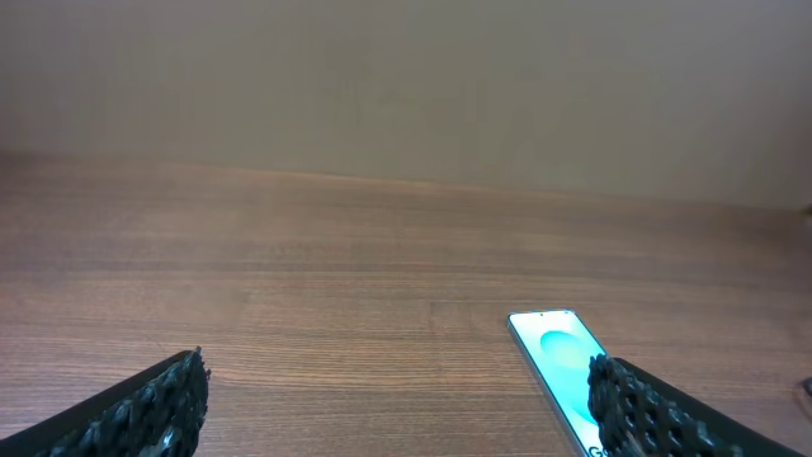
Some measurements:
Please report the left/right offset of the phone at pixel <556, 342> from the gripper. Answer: 5.0 inches right
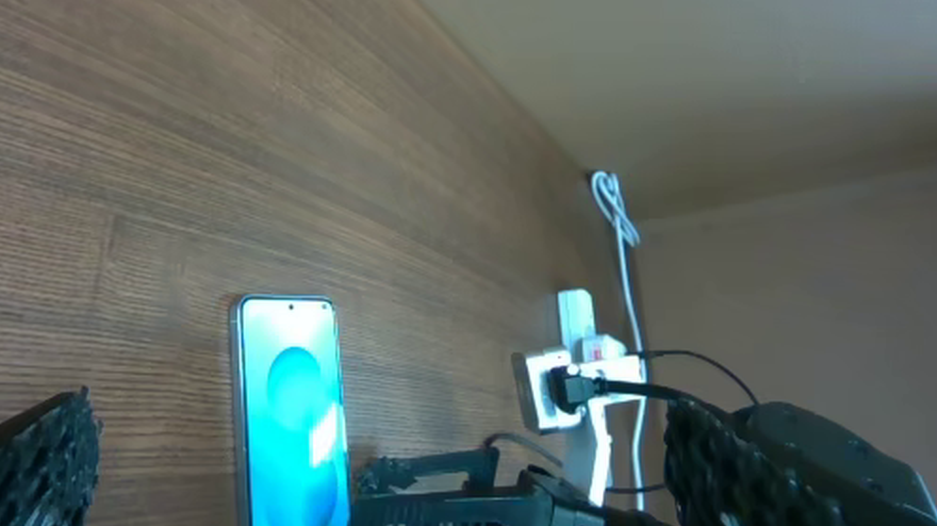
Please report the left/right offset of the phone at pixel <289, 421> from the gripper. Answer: 2.0 inches left
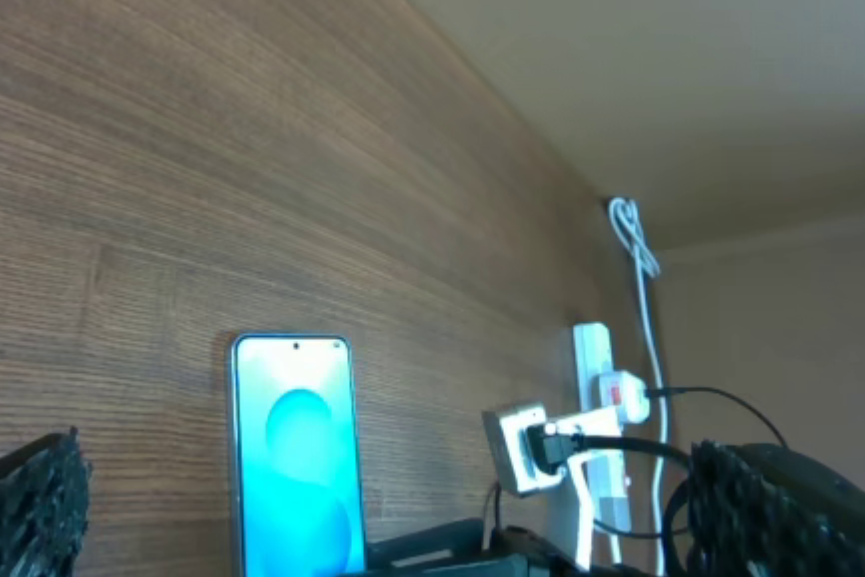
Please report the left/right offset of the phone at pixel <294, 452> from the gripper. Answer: 1.9 inches left
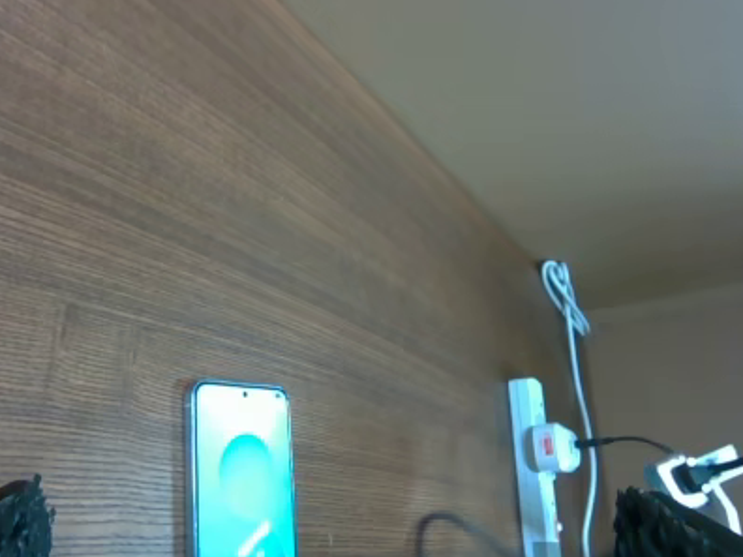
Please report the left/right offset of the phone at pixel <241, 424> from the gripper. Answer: 2.1 inches left
